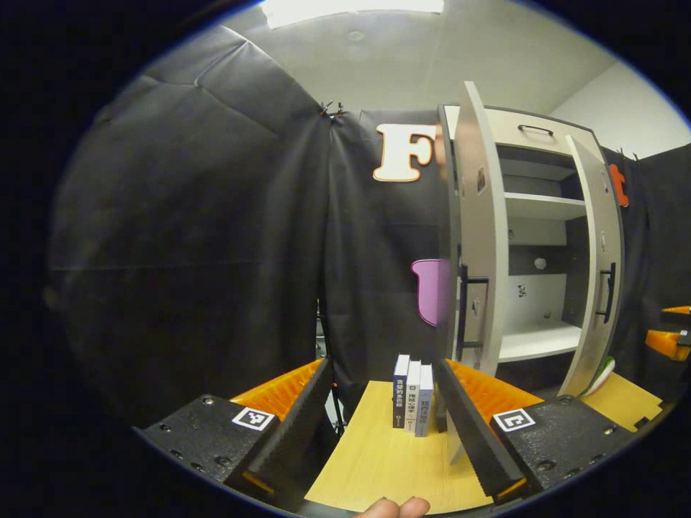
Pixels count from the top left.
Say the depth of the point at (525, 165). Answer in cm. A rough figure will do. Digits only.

49

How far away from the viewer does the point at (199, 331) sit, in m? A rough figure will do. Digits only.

0.35

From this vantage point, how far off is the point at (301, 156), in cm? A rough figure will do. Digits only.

66

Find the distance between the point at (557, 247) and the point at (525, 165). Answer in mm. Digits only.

357

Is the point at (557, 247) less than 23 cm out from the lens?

no

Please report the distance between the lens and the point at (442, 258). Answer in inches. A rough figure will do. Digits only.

25

